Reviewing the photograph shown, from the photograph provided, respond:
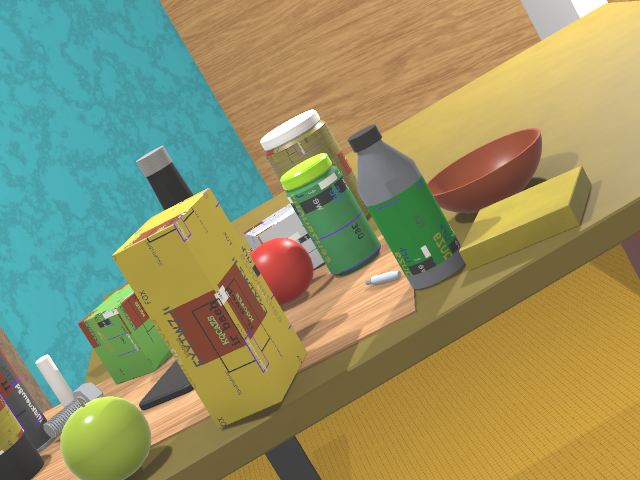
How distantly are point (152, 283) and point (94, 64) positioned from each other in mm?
3910

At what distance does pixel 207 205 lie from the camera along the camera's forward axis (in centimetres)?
111.1

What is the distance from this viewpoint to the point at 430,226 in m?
1.145

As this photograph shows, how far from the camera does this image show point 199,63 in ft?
17.244

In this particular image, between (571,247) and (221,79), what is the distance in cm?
426.4

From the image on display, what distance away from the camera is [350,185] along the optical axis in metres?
1.541

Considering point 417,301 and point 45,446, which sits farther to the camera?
point 45,446

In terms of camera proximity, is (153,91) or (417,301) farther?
(153,91)

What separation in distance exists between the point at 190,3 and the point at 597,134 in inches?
156.38

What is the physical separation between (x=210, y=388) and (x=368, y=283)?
0.241 m

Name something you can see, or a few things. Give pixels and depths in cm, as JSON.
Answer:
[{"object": "bowl", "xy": [485, 163], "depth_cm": 137.5}, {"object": "plug", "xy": [383, 278], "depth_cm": 124.1}]

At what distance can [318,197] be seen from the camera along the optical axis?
52.08 inches

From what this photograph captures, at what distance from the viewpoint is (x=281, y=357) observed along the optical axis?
1113mm

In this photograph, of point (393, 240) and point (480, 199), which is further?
point (480, 199)

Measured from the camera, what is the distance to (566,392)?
120.83 inches

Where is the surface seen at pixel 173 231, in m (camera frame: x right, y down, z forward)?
(-0.123, -0.007, 1.042)

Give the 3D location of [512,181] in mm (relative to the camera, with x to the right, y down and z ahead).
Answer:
(195, -59, 1260)

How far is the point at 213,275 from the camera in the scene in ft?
3.488
